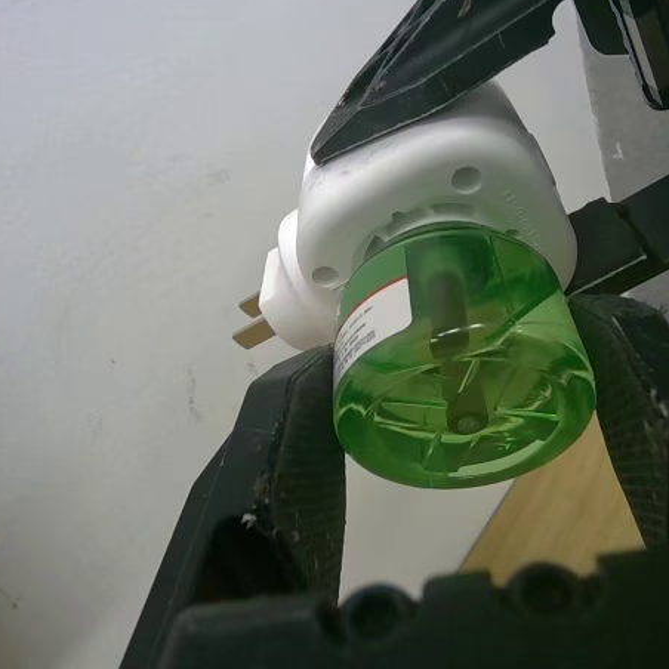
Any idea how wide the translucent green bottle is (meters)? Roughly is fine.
0.04
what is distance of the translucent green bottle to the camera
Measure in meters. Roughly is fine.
0.09
